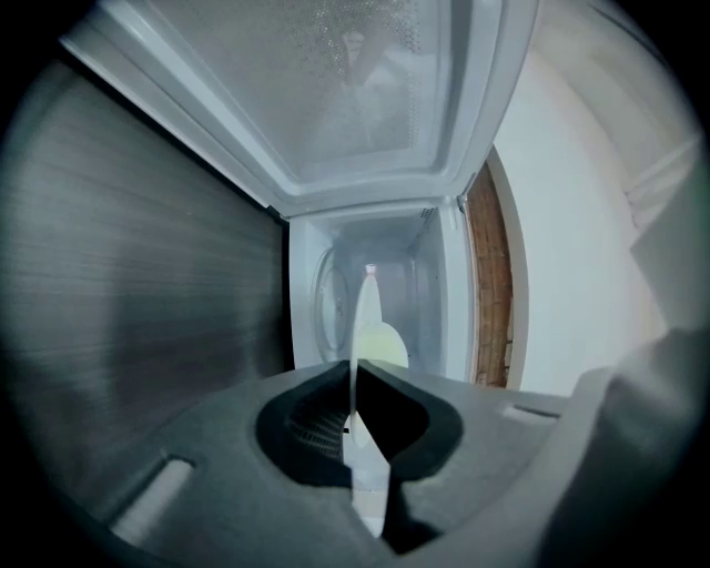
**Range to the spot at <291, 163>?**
129 millimeters

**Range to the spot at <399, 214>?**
211 millimeters

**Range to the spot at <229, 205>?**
138 millimeters

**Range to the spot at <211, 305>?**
122 millimeters

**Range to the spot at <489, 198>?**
597 millimeters

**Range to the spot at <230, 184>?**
136 millimeters

